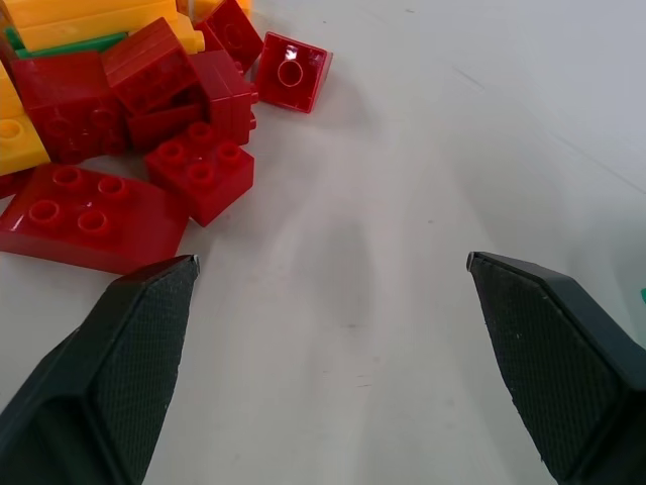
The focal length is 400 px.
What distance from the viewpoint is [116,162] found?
15.5 cm

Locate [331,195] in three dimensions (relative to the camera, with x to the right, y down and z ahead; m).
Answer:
(0.006, -0.020, 0.175)

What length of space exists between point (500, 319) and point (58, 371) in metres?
0.085

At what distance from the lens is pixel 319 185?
0.177 metres

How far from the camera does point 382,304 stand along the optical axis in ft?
0.503

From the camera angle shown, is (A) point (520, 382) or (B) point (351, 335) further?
(B) point (351, 335)

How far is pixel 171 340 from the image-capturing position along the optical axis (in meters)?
0.083

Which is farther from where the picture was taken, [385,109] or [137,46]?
[385,109]

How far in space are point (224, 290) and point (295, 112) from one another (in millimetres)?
100

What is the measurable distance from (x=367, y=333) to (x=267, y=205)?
0.066 m

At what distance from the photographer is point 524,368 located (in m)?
0.078

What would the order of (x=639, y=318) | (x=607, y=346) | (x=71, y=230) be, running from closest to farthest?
(x=607, y=346) < (x=71, y=230) < (x=639, y=318)

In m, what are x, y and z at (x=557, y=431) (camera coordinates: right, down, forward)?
(0.042, 0.033, 0.068)

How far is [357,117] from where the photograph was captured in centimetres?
20.4

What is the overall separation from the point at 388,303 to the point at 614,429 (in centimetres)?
9.7

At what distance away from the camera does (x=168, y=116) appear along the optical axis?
0.147 m

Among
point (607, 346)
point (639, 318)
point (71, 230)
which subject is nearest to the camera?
point (607, 346)

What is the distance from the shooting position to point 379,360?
0.142 meters

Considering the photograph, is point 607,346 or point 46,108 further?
point 46,108

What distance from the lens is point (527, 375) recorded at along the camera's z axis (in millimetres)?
77

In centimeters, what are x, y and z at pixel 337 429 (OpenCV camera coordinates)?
(0.6, 6.1, 13.0)

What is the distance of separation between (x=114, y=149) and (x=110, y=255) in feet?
0.172

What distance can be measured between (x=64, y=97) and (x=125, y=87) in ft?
0.064
